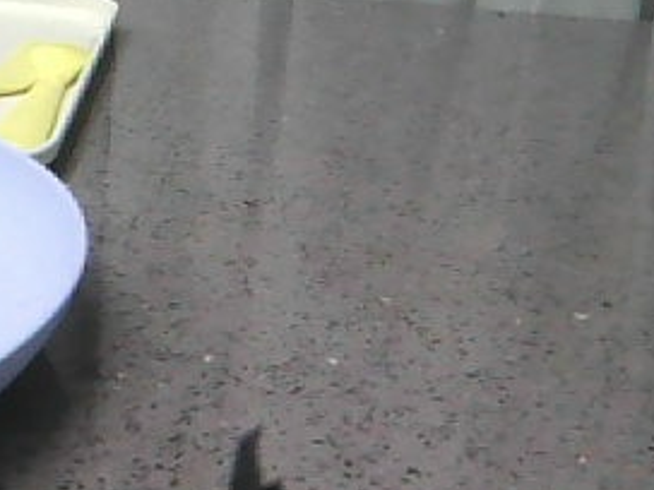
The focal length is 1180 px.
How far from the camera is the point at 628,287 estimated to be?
1.301 ft

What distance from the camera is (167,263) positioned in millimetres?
370

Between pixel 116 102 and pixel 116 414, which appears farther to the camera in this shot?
pixel 116 102

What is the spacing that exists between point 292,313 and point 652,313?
114 millimetres

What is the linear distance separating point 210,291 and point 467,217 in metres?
0.119

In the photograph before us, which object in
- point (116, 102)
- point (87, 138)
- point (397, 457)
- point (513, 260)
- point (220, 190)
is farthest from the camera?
point (116, 102)

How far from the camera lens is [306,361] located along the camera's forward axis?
32.4 centimetres

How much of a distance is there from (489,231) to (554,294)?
49mm

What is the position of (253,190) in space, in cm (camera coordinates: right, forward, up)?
(-2.7, 43.6, 2.0)

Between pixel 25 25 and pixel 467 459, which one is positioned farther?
pixel 25 25

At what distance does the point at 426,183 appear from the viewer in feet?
1.515

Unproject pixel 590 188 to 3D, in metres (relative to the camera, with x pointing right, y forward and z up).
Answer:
(0.102, 0.477, 0.022)

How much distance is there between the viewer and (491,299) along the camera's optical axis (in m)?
0.375

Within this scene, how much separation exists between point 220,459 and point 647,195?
260mm

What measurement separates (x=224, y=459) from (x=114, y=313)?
0.077m

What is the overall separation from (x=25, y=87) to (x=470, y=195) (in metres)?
0.191

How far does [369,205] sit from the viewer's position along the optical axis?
17.09 inches

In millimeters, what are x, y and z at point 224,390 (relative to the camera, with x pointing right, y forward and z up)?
(-26, 306, -38)

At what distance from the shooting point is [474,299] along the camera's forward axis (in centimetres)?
37.3

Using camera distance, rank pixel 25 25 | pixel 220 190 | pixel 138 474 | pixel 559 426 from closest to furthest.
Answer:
1. pixel 138 474
2. pixel 559 426
3. pixel 220 190
4. pixel 25 25

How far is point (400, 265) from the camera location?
1.277ft

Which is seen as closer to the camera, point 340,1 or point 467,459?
point 467,459

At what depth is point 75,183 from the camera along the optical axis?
421mm
